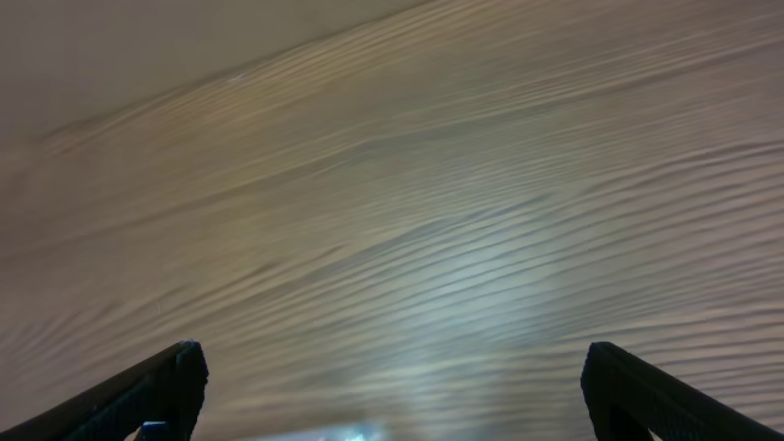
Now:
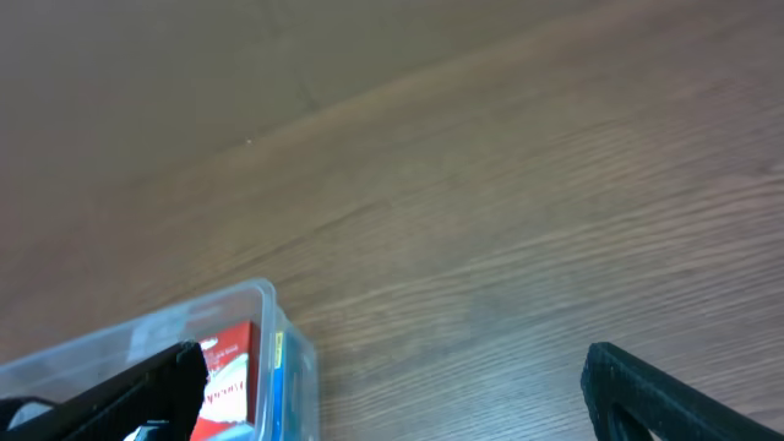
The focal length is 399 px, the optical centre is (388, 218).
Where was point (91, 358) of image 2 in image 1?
out of view
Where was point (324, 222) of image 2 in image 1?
[367, 243]
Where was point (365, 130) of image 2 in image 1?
[406, 90]
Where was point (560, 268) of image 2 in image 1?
[679, 367]
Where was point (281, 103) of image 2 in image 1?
[277, 28]
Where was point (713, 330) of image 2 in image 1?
out of view
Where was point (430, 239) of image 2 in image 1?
[514, 295]
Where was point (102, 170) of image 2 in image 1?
[24, 112]
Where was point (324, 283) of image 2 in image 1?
[381, 338]
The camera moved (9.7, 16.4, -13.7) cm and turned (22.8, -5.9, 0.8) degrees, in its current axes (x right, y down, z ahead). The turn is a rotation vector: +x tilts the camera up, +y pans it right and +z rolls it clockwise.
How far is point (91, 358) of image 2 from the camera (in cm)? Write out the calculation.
Match in image 1: out of view, so can't triangulate
Depth ≈ 34.6 cm
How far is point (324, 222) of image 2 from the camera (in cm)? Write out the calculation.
Match in image 1: (367, 243)
Lens distortion: small
Corrected for the turn = (367, 243) rotated by (-22.8, 5.9, -0.8) degrees = (410, 416)
Shift in y = 416 - 222 = 194 px
Pixels from centre = 416 - 218 = 198 px
Depth = (focal length · move down - pixels from centre · move ahead) / shift = (399 · 16.4 - 198 · (-13.7)) / 194 = (6543.6 - (-2712.6)) / 194 = 9256.2 / 194 = 47.7 cm
